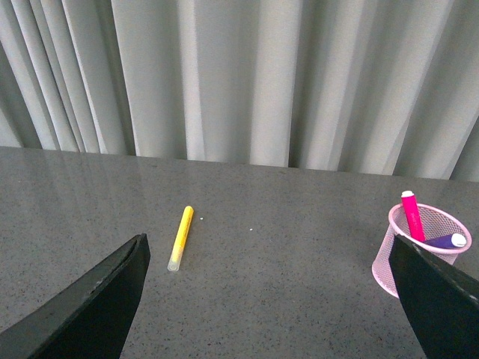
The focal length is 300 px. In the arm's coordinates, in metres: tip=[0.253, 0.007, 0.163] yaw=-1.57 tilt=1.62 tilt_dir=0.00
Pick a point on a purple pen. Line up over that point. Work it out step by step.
Purple pen: at (454, 241)
Where the gripper would land: below the picture
Error right in the picture ≈ 0.239 m
Error up in the picture ≈ 0.187 m
Picture right, in the arm's axes = (cos(yaw), sin(yaw)) = (cos(-1.57), sin(-1.57)) = (0.001, -1.000)
Picture up, in the arm's axes = (-sin(yaw), cos(yaw)) = (1.000, 0.001)
Move = error right × picture right + error up × picture up = 0.239 × (0.001, -1.000) + 0.187 × (1.000, 0.001) = (0.187, -0.239) m
New position = tip + move = (0.253, 0.007) + (0.187, -0.239) = (0.440, -0.232) m
Distance to move = √(0.187² + (-0.239)²) = 0.303 m
Lined up already (within 0.02 m)? 0.303 ≥ 0.02, so no
